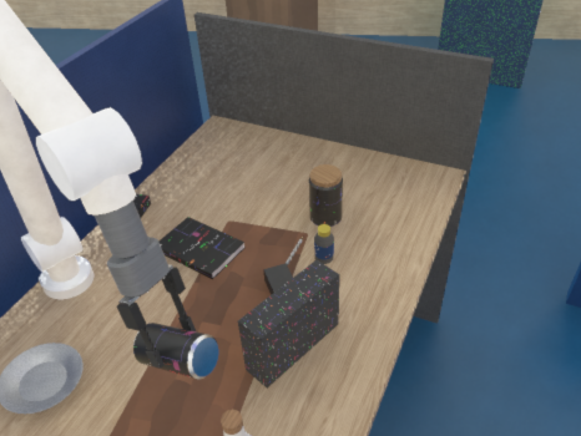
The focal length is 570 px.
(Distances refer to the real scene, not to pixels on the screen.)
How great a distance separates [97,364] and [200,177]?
639mm

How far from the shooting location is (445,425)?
1.752 metres

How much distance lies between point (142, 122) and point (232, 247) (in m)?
0.523

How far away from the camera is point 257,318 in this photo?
1035mm

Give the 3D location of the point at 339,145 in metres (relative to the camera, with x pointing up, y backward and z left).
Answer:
(0.222, -1.728, -0.150)

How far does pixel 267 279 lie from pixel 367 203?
0.392 m

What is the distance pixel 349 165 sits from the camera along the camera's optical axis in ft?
5.408

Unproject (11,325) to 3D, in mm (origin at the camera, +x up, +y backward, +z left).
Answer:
(-235, -1251, 606)

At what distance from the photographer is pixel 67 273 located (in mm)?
1287

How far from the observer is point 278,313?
1.041m

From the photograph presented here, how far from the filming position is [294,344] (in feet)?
3.620

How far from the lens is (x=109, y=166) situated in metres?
0.704

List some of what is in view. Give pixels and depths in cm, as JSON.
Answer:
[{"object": "box", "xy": [289, 323], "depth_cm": 105.0}, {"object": "book", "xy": [201, 247], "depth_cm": 138.5}, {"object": "plate", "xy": [39, 378], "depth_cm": 114.1}]

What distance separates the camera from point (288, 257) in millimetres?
1373

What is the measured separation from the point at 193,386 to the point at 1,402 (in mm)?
358
